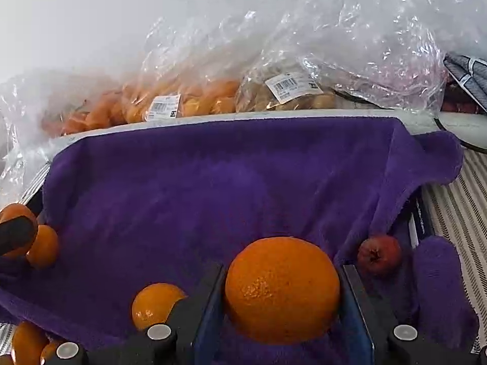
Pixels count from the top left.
Which would the camera see as farther away: the small red fruit or the orange @ column 282, row 288?
The small red fruit
From where this photo was taken, how far away is the purple towel?
0.243 metres
Edge to edge, how wide is the orange @ column 282, row 288?
0.038 metres
